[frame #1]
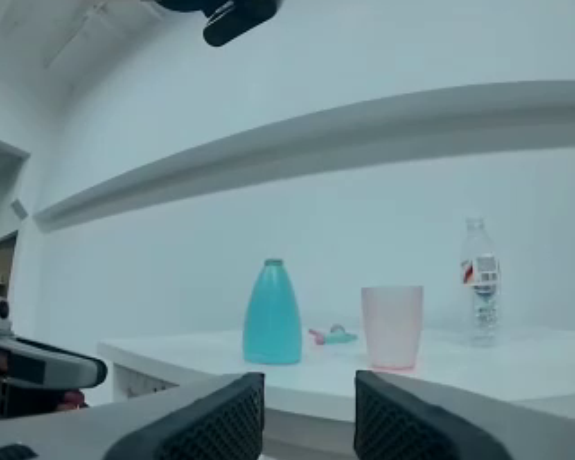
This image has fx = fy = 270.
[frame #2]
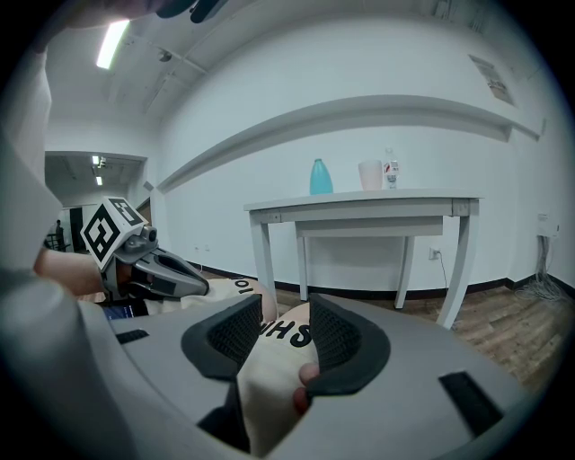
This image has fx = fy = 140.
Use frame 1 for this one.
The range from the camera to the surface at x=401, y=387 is 87 millimeters.
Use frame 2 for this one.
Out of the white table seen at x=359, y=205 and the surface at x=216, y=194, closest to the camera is the white table seen at x=359, y=205.
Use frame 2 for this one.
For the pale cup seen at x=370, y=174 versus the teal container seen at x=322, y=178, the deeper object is the teal container.
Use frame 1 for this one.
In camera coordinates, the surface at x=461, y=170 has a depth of 783 millimeters.
